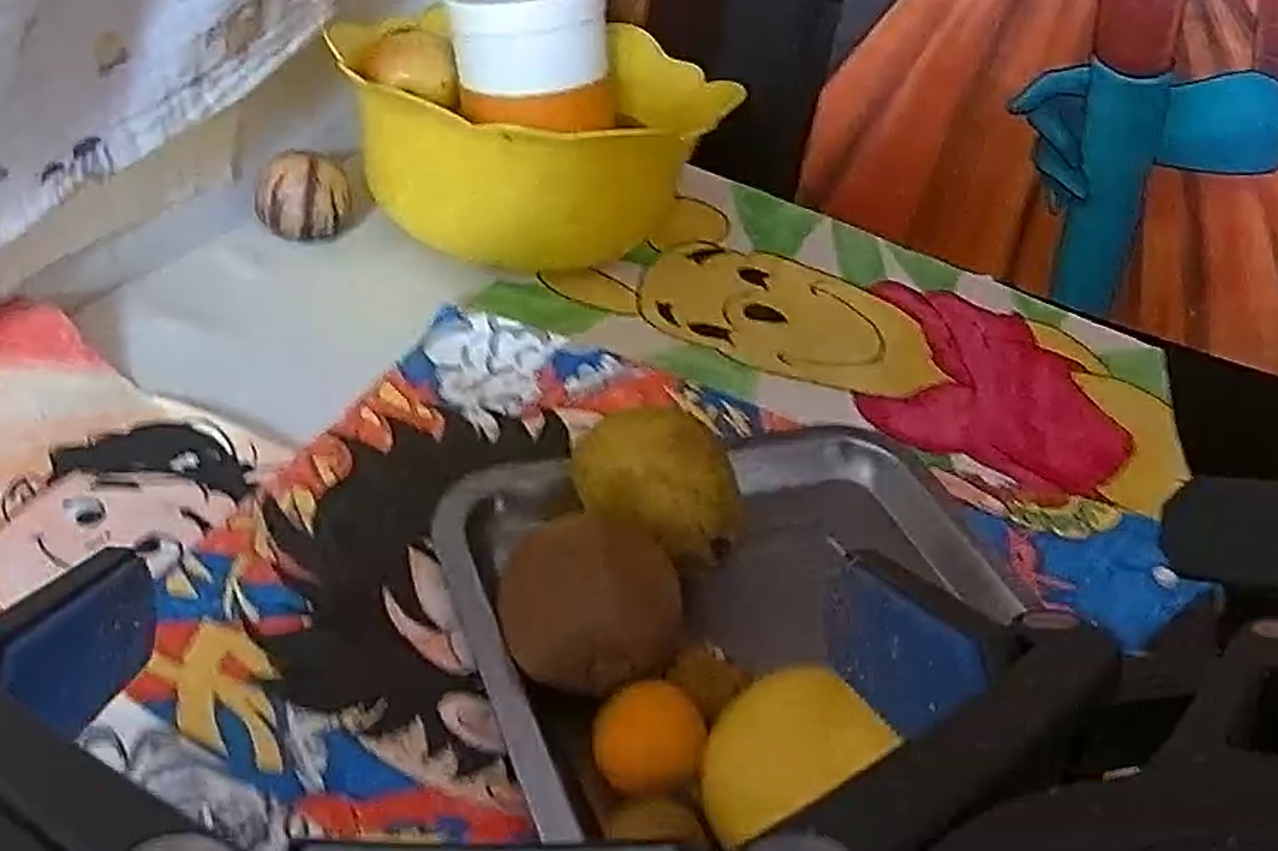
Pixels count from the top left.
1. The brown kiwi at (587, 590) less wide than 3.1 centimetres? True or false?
False.
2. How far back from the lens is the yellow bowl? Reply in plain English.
Along the camera's viewing axis, the yellow bowl is 50 centimetres out.
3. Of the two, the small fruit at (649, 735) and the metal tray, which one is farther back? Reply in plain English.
Comparing how far the small fruit at (649, 735) and the metal tray are from the camera, the farther is the metal tray.
